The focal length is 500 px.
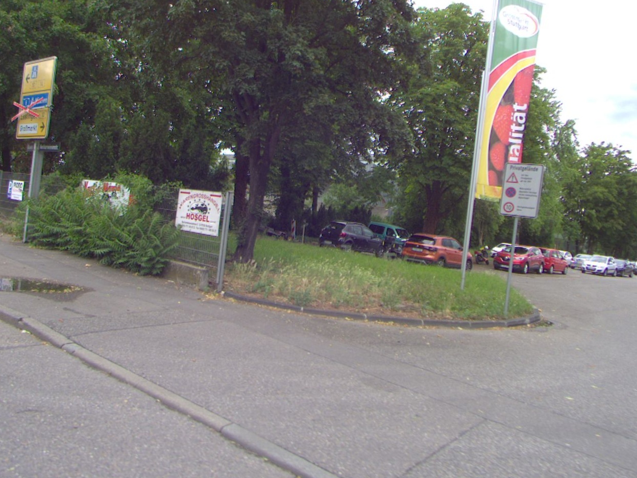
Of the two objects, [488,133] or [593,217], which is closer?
[488,133]

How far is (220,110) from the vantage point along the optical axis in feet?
70.9

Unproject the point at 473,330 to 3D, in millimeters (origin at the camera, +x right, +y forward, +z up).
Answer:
(2599, 8621, -1475)

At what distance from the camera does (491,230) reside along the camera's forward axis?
54398 mm

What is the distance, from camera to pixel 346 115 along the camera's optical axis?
29.5 feet

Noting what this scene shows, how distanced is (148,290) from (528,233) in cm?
6071

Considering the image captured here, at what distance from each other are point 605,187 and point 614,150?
8.48 m

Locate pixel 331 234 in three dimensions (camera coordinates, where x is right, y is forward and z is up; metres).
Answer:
(0.58, 24.65, 0.21)

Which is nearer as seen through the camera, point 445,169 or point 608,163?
point 445,169

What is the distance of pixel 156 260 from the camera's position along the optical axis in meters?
8.74

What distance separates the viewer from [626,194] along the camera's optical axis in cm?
7504

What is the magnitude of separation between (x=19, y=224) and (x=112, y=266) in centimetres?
499

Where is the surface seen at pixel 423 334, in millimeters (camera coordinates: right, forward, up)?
(1580, 7698, -1375)

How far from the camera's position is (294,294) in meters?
8.42

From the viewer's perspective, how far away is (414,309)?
29.2 ft

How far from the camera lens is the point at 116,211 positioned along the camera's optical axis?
31.0ft

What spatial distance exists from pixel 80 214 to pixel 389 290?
641 centimetres

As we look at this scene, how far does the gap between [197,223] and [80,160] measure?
4707mm

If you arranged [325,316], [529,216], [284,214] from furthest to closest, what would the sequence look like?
[284,214]
[529,216]
[325,316]

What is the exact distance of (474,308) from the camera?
1036cm

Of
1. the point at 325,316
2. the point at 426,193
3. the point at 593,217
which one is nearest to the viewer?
the point at 325,316

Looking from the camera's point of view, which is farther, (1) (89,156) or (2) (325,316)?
(1) (89,156)

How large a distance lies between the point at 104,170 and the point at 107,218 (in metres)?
2.54
